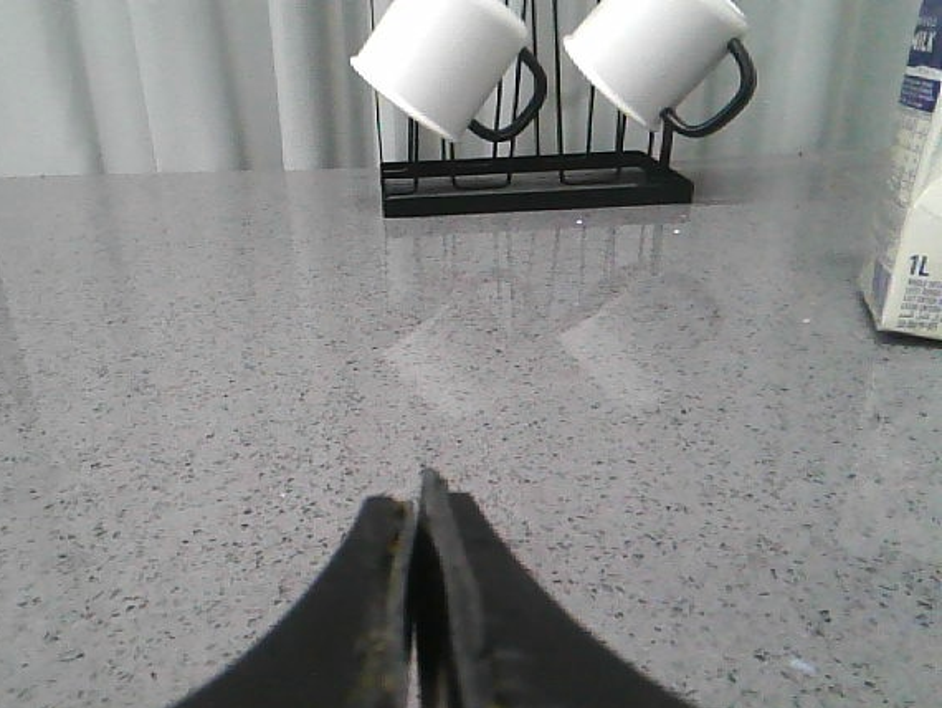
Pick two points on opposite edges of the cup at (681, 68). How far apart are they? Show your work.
Actual span ≈ 11.1 cm
Edges: (579, 68), (754, 68)
Span in pixels = 754 - 579 = 175 px
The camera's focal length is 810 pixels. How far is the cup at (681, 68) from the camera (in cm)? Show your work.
Distance = focal length · actual span / span in pixels = 810 · 11.1 / 175 = 51.4 cm
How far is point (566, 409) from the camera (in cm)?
31.5
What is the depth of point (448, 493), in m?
0.119
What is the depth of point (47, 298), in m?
0.455
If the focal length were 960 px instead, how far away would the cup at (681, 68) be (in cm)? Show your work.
Distance = focal length · actual span / span in pixels = 960 · 11.1 / 175 = 60.9 cm
